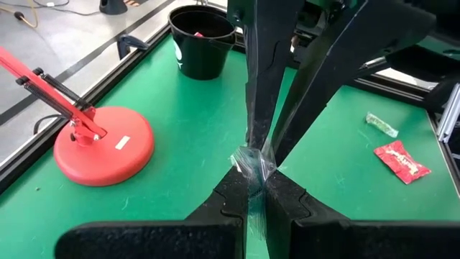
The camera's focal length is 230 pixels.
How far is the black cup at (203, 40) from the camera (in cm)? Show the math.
True size ≈ 12.9 cm
Opposite edges: (175, 47), (235, 34)
Size in the image = sqrt((235 - 175)^2 + (47 - 34)^2) = 61 px
Depth = focal length * true size / size in the image = 230 * 12.9 / 61 = 48.6 cm
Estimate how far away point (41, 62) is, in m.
1.697
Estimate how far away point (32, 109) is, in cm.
142.8
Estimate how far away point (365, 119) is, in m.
0.539
